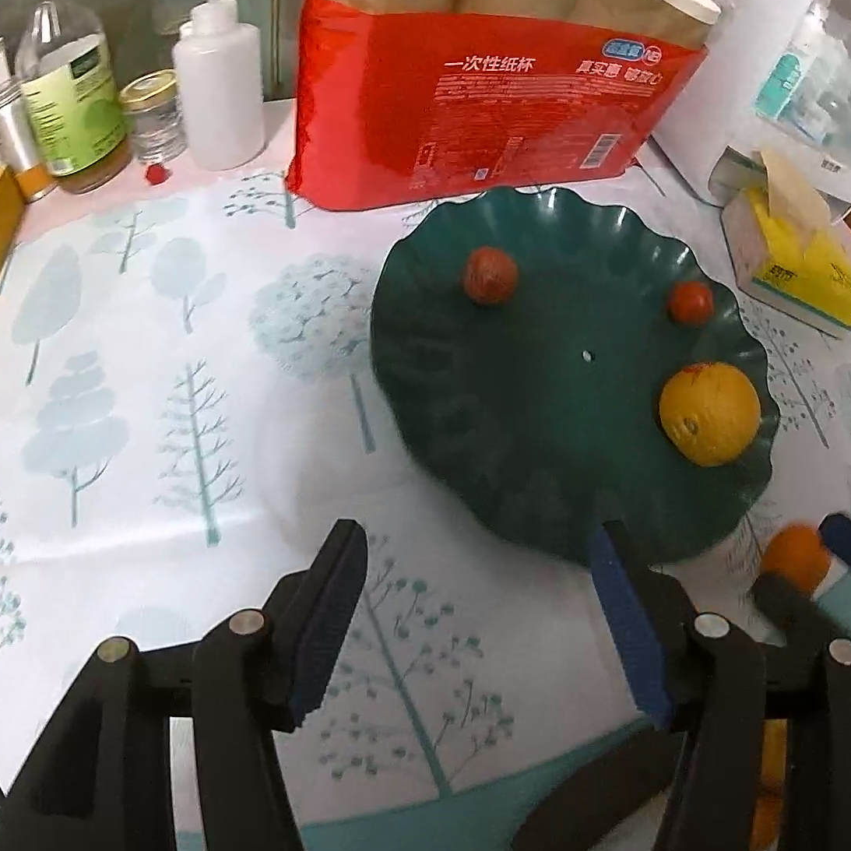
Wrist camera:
Tell me if the small brown-red fruit located at column 490, row 274 would slide into a 6 cm opening without touching the sides. True or false? -> True.
Do you think the yellow tissue box located at column 815, row 284 or the dark green scalloped plate is closer to the camera? -> The dark green scalloped plate.
